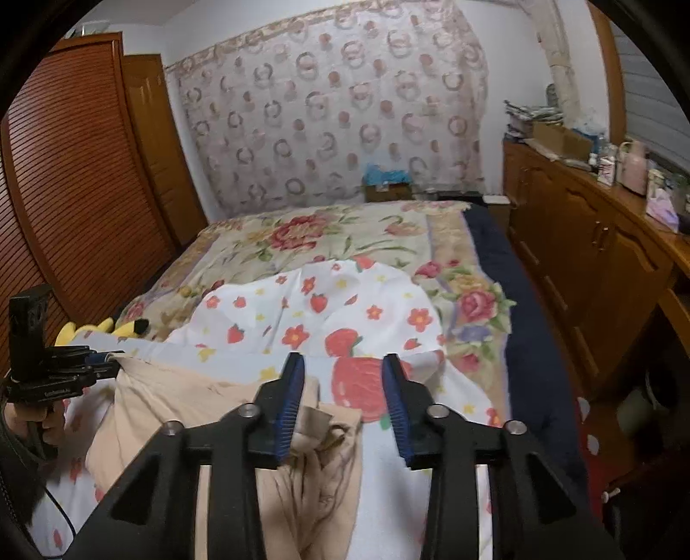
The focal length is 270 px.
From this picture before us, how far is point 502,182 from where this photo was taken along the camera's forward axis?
1612 mm

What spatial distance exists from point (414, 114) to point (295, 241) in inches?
47.68

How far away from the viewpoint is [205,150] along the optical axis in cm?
172.6

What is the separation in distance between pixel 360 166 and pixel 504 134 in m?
1.095

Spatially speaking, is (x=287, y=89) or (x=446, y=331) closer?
(x=446, y=331)

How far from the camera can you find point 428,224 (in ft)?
3.401

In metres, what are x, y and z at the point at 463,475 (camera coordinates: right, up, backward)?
(0.032, -0.050, -0.054)

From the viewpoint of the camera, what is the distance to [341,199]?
1.917m

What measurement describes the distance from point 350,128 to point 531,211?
4.182ft

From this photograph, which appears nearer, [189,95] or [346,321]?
[346,321]

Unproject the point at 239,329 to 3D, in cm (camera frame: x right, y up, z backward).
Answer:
(-27.4, -9.9, -65.2)

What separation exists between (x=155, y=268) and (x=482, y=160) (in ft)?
6.948

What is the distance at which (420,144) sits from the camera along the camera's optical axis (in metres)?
1.563

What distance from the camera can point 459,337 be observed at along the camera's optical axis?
0.580m

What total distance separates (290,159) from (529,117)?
65.15 inches

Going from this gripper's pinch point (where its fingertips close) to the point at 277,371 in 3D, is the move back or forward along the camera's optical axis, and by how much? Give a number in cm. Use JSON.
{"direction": "forward", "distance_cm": 17.0}

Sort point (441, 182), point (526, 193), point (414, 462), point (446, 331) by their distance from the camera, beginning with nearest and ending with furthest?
point (414, 462) → point (446, 331) → point (526, 193) → point (441, 182)

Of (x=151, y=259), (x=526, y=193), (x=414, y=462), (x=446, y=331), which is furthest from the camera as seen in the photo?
(x=526, y=193)

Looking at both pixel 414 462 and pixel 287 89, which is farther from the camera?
pixel 287 89

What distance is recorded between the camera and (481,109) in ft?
4.242

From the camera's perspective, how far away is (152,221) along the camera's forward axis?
1.029 meters

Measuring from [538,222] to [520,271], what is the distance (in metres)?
0.749

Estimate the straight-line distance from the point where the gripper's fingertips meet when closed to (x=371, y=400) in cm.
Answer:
14.4

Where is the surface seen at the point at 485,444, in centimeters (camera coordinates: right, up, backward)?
(4.6, -5.0, -6.7)

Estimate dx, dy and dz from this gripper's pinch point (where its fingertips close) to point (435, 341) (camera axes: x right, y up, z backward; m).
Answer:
(0.200, -0.073, -0.431)

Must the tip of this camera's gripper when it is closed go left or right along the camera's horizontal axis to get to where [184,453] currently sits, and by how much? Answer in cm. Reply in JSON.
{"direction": "left", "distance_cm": 5.3}

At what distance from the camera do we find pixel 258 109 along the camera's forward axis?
150.5 cm
